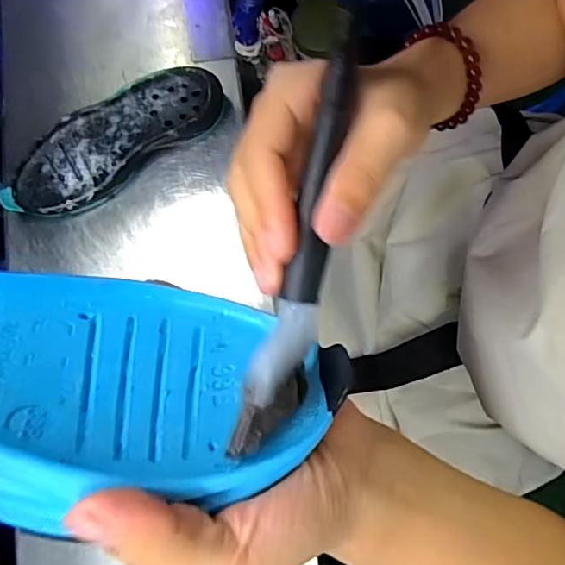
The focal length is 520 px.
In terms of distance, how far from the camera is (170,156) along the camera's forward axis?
547 mm

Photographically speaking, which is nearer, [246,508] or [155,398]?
[246,508]

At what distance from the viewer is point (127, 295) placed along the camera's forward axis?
237 mm

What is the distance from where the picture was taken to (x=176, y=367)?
226 mm

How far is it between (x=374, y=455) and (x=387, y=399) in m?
0.27

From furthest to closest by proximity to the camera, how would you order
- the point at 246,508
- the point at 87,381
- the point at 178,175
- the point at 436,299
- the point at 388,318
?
the point at 178,175 > the point at 388,318 > the point at 436,299 > the point at 87,381 > the point at 246,508

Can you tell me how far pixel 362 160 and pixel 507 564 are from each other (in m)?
0.19

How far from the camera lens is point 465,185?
1.393 feet

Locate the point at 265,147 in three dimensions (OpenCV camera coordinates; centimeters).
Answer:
(-0.6, -5.0, 18.9)

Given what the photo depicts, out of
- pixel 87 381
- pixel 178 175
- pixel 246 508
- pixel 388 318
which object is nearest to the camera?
pixel 246 508

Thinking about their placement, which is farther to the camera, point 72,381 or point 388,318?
point 388,318

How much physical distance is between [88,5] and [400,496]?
59.4 cm

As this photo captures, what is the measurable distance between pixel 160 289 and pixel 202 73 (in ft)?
1.15

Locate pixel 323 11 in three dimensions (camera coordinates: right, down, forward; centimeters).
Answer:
(4.6, -31.9, 56.9)

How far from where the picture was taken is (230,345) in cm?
23.6

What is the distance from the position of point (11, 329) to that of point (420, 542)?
0.18 metres

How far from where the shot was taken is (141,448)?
20.0cm

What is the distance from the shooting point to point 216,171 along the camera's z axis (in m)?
0.55

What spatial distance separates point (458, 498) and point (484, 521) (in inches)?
0.70

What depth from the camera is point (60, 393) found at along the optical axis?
20.8 cm

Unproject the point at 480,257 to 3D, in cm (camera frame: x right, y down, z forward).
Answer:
(13.5, -1.7, 34.2)

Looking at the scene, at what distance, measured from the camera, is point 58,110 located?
1.848 feet

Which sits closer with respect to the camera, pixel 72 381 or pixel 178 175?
pixel 72 381
